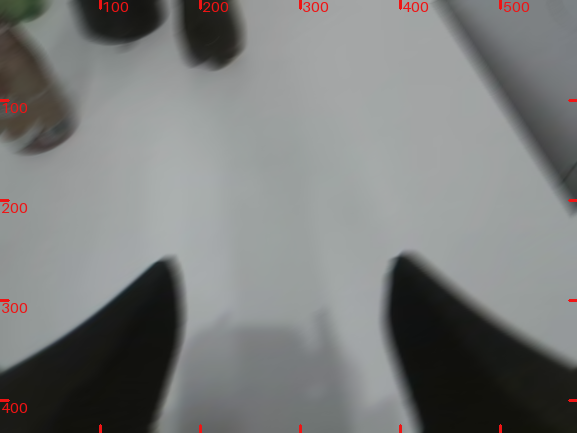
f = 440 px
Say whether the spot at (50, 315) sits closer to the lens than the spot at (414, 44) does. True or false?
true
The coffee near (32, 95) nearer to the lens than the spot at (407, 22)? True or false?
true
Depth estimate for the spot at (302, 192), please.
34.6 cm
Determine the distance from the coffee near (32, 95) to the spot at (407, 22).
37.8 cm
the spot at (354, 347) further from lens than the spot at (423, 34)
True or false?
false
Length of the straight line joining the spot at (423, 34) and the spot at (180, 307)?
44.9 cm
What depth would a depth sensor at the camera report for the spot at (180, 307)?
11.8 cm
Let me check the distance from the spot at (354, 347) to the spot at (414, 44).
33.3 cm
